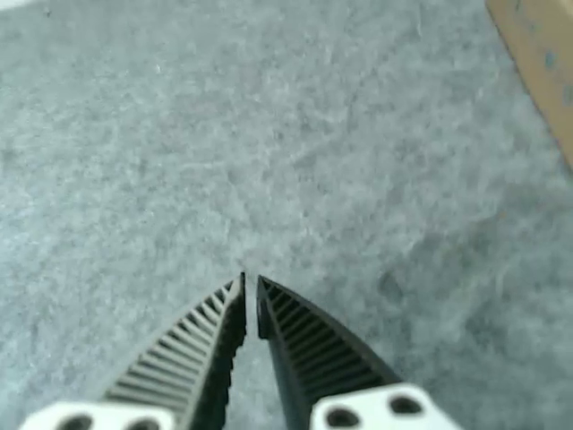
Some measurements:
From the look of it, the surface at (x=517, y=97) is 222 millimetres from the camera.
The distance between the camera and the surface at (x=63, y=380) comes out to 208 millimetres.
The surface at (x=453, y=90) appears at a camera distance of 232 millimetres.
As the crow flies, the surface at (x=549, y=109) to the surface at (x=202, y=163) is 193 millimetres.
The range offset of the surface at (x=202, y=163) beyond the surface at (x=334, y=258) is 48 millimetres.
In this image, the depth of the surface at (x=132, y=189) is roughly 254 millimetres.
